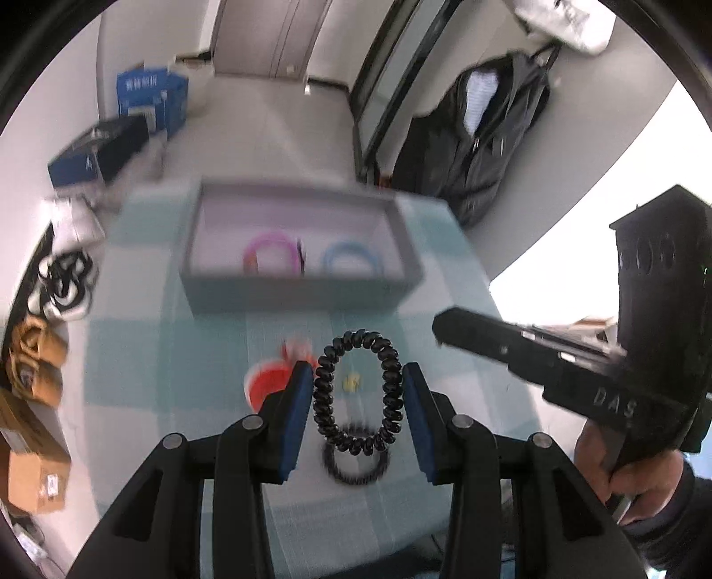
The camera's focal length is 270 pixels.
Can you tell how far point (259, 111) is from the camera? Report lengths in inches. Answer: Estimated at 47.6 inches.
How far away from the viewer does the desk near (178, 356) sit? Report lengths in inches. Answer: That's 6.9 inches.
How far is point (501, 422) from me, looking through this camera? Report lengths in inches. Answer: That's 9.6 inches.
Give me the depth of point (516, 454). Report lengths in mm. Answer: I'd say 63 millimeters.
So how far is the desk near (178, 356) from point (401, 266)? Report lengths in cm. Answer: 19.7 centimeters or so.
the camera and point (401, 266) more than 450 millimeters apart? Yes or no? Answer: No.
